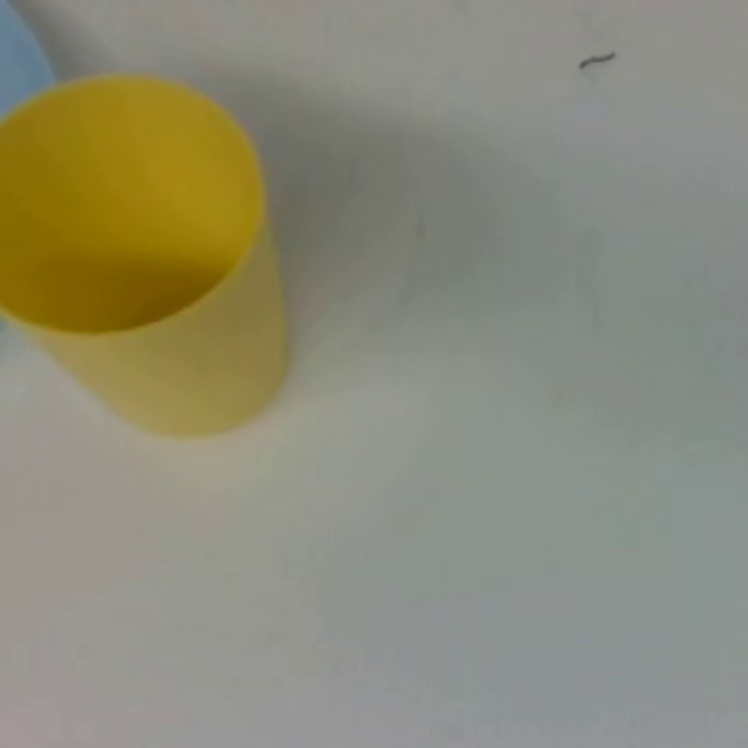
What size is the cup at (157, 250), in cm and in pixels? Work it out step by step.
Actual span ≈ 10.6 cm
Opposite edges: (3, 118), (287, 362)
Apparent span = √((287 − 3)² + (362 − 118)²) = 374 px
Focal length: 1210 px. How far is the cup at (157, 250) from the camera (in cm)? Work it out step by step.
Depth = focal length × actual span / apparent span = 1210 × 10.6 / 374 = 34.3 cm
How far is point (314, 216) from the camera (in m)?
0.422
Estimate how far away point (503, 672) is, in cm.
37.1
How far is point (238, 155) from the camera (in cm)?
33.2
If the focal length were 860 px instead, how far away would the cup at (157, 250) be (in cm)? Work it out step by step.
Depth = focal length × actual span / apparent span = 860 × 10.6 / 374 = 24.4 cm
